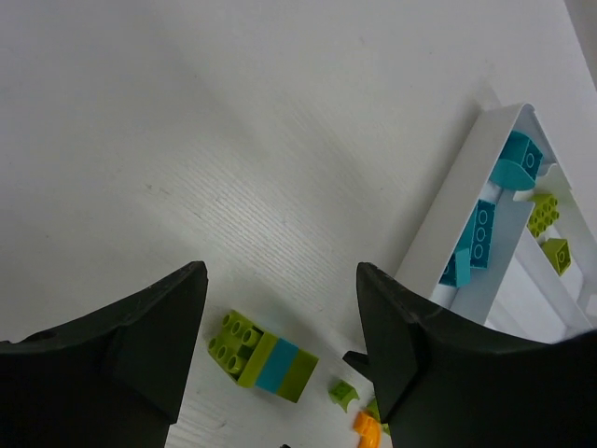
Operator: the camera and the spot at [409, 352] more than 40 mm apart?
Robot: yes
Operator: the camera and the spot at [358, 53] more than 520 mm apart?
Robot: no
Operator: the camera and the spot at [73, 151] more than 500 mm apart?
Robot: no
Operator: the camera and the spot at [470, 324] more than 40 mm apart?
Robot: yes
Operator: the camera and the spot at [459, 376] more than 30 mm apart?
Robot: yes
Operator: the camera and the spot at [149, 145] more than 420 mm apart?
Robot: no
